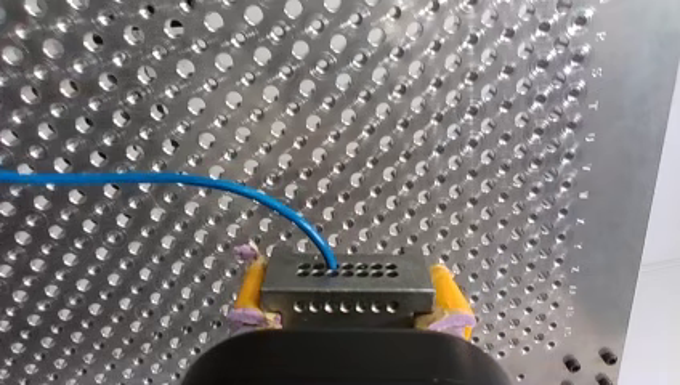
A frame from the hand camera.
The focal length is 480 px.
Operator: Depth reading at the dark multi-hole connector at column 348, row 287? Reply in plain English.
Robot: The estimated depth of the dark multi-hole connector at column 348, row 287 from the camera is 136 mm.
Operator: Work out how far pixel column 161, row 161 is from the dark multi-hole connector at column 348, row 287. Reply in plain English.
Robot: Taking depth into account, pixel column 161, row 161 and the dark multi-hole connector at column 348, row 287 are 177 mm apart.
Operator: Find the distance between pixel column 161, row 161 and the camera. Reply in plain English.
Robot: Measured from the camera, pixel column 161, row 161 is 272 mm away.
Operator: Please report the distance between the lens and pixel column 79, row 71. Reply in plain English.
Robot: The distance from the camera to pixel column 79, row 71 is 246 mm.
Operator: the depth at pixel column 124, row 239? Reply in plain English.
Robot: In camera coordinates, pixel column 124, row 239 has a depth of 293 mm.
Operator: Depth order question: does pixel column 326, row 58 come after pixel column 526, row 321 going away from the camera?
Robot: Nope.
Operator: Please report the distance between the lens and pixel column 366, row 177. Reply in plain English.
Robot: Relative to the camera, pixel column 366, row 177 sits at a depth of 290 mm.
